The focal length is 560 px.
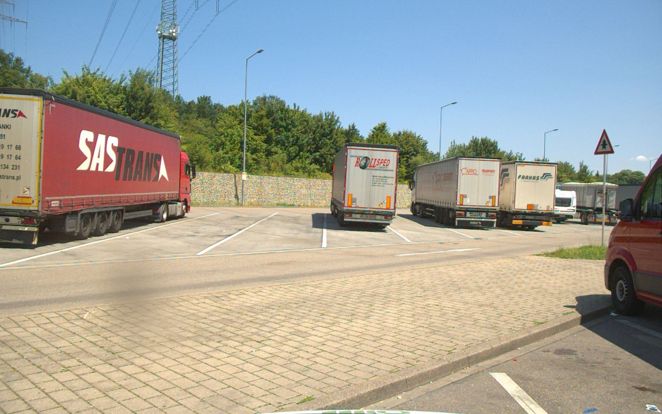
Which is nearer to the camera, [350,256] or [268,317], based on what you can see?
[268,317]

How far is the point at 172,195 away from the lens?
87.9ft

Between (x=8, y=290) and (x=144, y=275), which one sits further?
(x=144, y=275)

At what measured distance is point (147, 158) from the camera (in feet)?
75.3

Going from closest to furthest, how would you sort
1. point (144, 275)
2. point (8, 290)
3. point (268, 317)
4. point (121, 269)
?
point (268, 317)
point (8, 290)
point (144, 275)
point (121, 269)

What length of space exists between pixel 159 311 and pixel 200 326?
1.06m

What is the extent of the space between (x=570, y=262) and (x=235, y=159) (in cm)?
4070

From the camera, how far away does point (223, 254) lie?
1584 centimetres

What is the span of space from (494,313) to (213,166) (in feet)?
147

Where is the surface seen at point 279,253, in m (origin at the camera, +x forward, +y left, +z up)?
(16.25, 1.66, -1.40)

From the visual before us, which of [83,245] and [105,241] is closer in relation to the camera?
[83,245]

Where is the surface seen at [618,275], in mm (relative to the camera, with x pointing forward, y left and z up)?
(8411, -4253, -1034)

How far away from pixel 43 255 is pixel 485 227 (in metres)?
25.7

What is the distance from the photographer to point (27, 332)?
5640 millimetres

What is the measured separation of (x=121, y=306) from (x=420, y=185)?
125 ft

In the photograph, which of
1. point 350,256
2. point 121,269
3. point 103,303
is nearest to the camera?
point 103,303

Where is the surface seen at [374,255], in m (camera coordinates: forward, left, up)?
(16.02, -1.11, -1.41)

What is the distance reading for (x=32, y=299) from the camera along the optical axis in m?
7.96

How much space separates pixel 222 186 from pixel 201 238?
27883mm

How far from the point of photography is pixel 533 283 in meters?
10.1

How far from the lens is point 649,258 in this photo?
7.46 m

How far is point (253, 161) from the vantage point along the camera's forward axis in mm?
51851

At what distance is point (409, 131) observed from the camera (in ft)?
247
